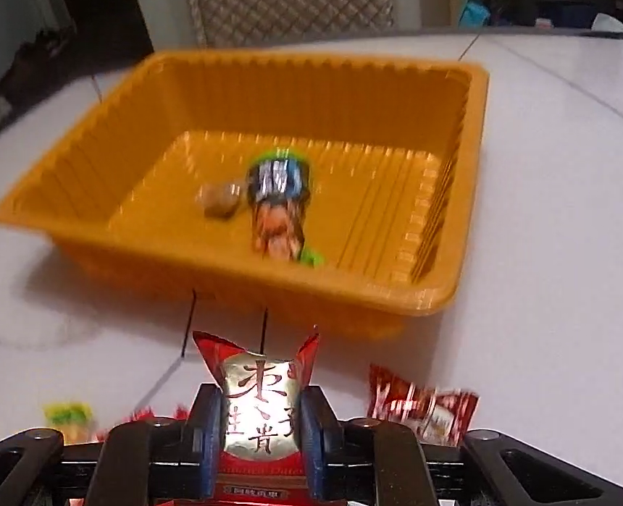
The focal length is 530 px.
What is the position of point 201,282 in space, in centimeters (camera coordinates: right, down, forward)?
(-6.2, 1.7, 30.2)

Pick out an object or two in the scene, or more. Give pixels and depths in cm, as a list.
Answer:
- red candy (259, 420): 13.0 cm
- table (587, 347): 26.4 cm
- loose candies (420, 409): 23.6 cm
- orange tray (468, 174): 26.7 cm

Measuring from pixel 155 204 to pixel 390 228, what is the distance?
0.565ft

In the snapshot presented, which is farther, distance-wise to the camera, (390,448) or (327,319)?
(327,319)

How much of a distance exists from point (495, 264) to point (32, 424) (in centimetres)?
28.7

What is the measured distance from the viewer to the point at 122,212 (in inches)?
15.13

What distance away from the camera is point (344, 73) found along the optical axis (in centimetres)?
37.6

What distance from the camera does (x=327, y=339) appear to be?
11.46 inches

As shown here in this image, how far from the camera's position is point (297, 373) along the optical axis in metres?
0.143

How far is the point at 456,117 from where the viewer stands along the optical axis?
35.5 centimetres

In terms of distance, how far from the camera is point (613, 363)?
25.4cm

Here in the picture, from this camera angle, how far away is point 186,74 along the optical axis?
0.420 m

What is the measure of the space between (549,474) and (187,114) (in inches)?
16.44

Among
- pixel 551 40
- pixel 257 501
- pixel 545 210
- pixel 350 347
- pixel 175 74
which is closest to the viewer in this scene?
pixel 257 501

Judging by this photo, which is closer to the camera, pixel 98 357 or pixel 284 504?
pixel 284 504

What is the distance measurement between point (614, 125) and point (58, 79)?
8.686ft

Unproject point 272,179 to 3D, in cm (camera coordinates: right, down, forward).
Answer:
(-2.6, -4.9, 35.3)

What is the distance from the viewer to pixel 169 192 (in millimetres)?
394
